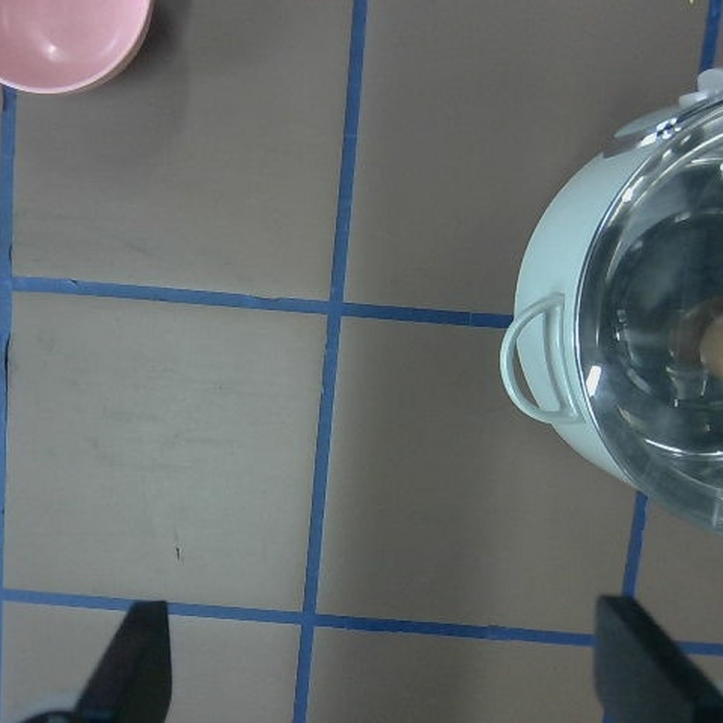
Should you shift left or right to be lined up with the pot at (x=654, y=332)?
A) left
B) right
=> B
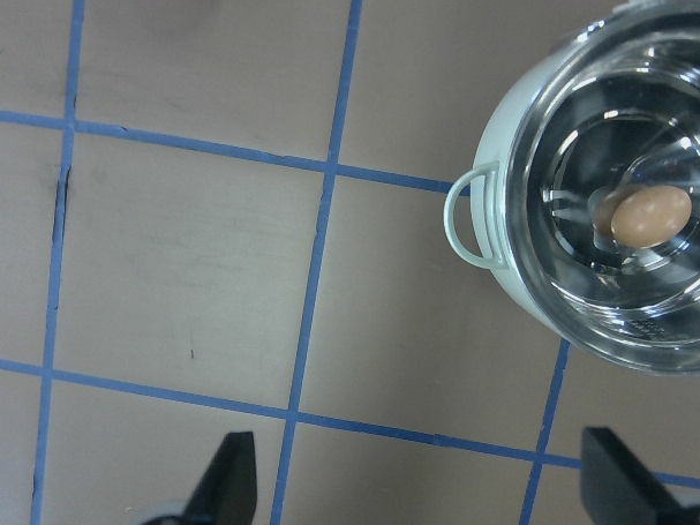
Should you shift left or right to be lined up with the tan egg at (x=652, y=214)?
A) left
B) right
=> B
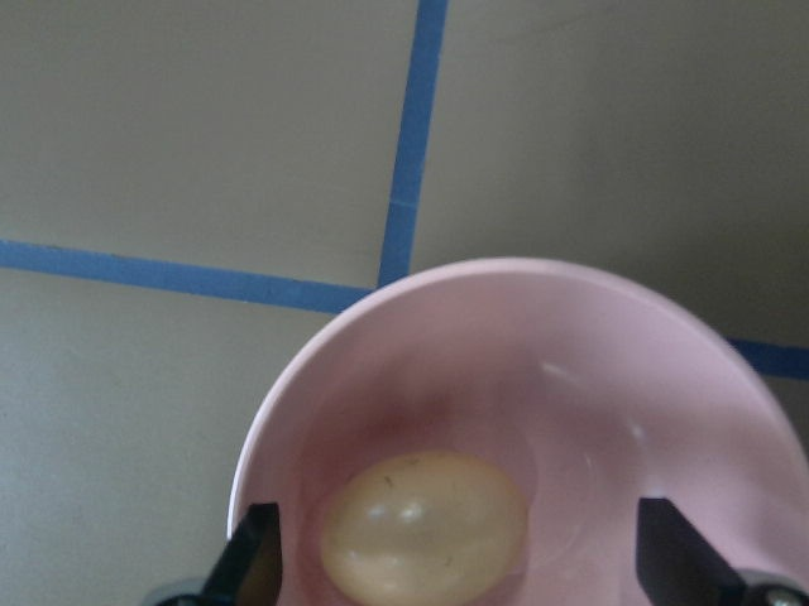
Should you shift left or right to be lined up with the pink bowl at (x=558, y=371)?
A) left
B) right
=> B
